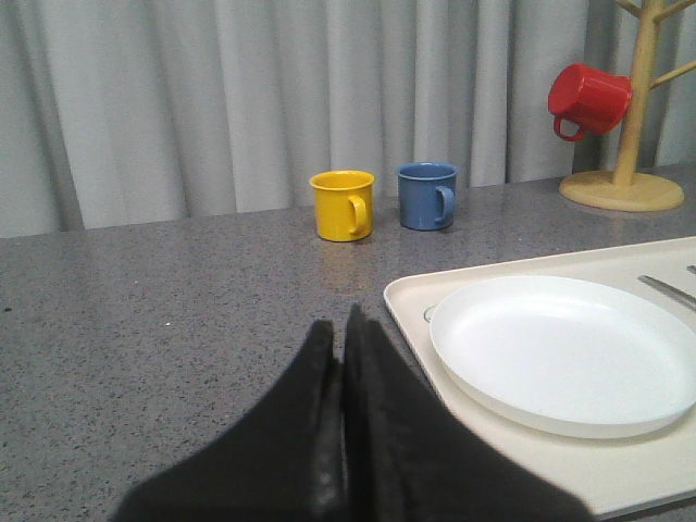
Input: Scanning this photo from top to bottom, which of the red mug or the wooden mug tree do you reach last?
A: the red mug
B: the wooden mug tree
Output: B
Input: If a curtain were drawn across the photo starting from the left edge, would the red mug be hidden before the centre is?
A: yes
B: no
Output: B
